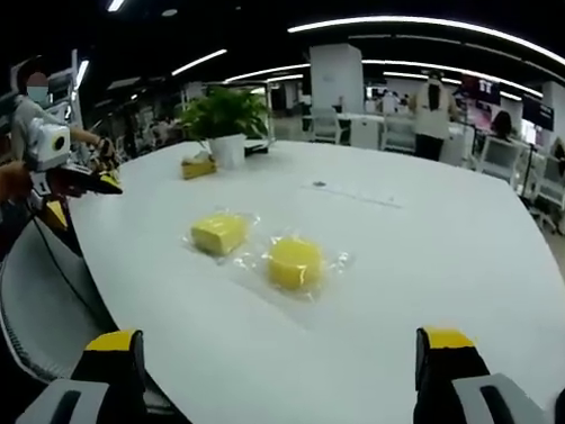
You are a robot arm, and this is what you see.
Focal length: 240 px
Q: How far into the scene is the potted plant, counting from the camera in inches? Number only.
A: 31.8
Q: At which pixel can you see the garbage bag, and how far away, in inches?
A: can't see any garbage bag
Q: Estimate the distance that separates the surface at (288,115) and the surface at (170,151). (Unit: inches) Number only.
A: 169.7
